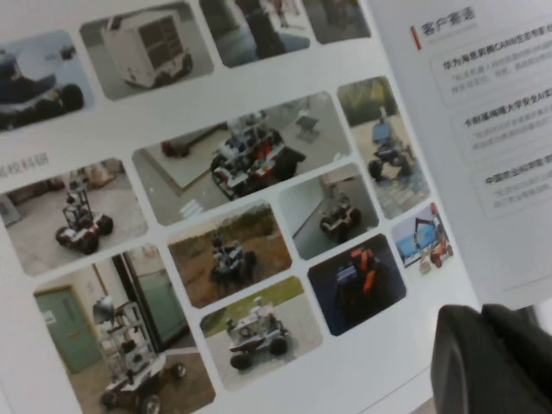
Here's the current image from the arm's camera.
point column 171, row 185 or point column 547, row 145 nearer to camera
Point column 171, row 185 is closer.
Is point column 547, row 201 farther from the camera than the photo grids seen at column 216, row 216, or is it the other way around?
Point column 547, row 201 is the farther one.
please estimate depth for point column 114, row 359
It's 6.8 inches away.
Point column 228, row 128 from the photo grids seen at column 216, row 216, distance?
approx 1.3 inches
Point column 228, row 128 — depth?
7.7 inches, roughly.
How far into the scene is point column 385, row 344, counting from the camera?
8.7 inches from the camera.
